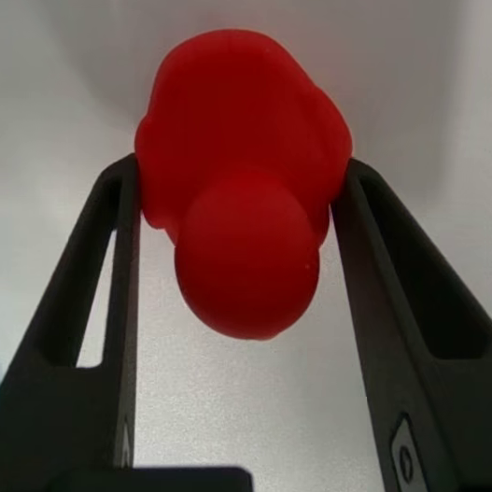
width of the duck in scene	3.5 centimetres
